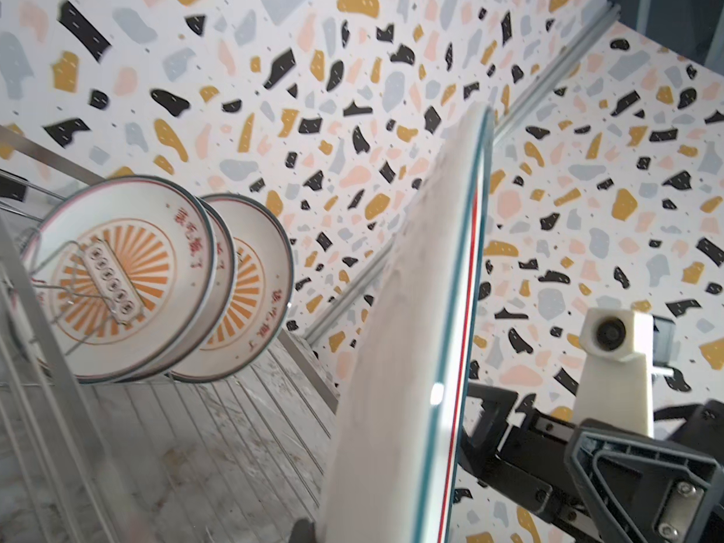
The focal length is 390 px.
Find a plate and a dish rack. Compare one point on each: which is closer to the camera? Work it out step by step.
Plate: pixel (256, 310), depth ≈ 42.3 cm
Dish rack: pixel (174, 475), depth ≈ 36.2 cm
Compare the depths: 36.2 < 42.3
Closer to the camera: dish rack
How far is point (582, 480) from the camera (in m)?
0.183
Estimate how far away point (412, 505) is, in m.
0.062
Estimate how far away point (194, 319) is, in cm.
30.6
